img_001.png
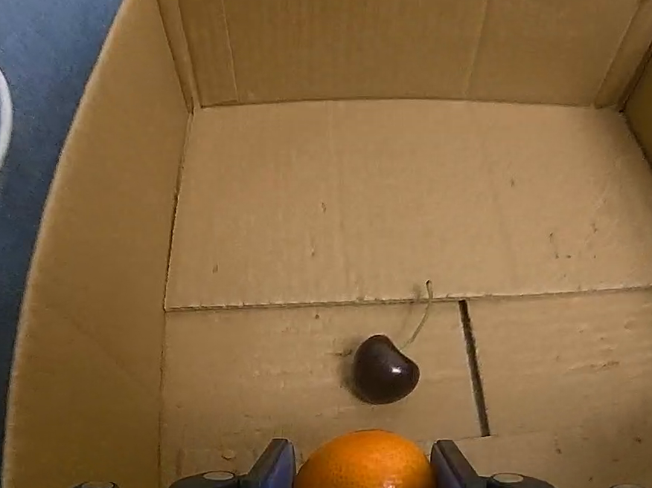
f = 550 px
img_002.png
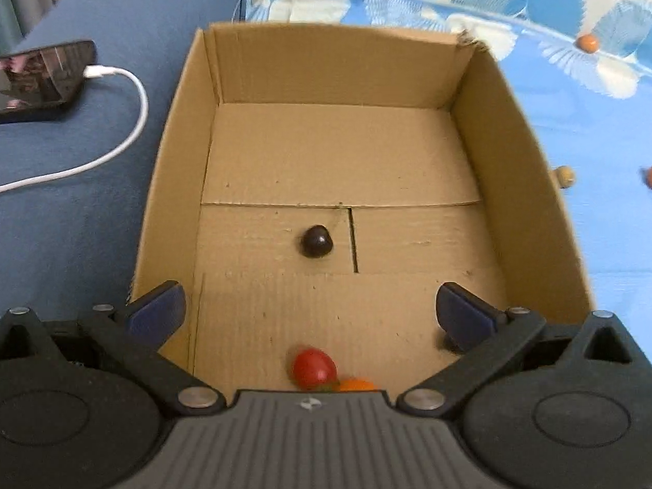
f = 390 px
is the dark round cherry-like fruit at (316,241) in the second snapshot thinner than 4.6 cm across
Yep.
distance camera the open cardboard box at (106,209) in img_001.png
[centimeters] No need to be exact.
17
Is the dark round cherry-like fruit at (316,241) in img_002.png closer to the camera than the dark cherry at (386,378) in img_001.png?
Nope.
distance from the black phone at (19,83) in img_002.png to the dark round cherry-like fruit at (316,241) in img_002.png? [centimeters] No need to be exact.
27
